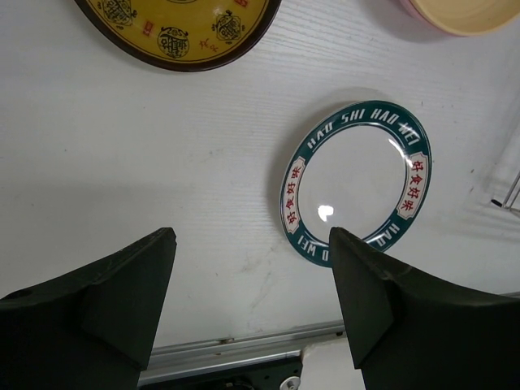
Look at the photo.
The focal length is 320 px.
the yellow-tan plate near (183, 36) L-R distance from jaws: 0.051 m to the left
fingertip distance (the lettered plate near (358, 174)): 0.212 m
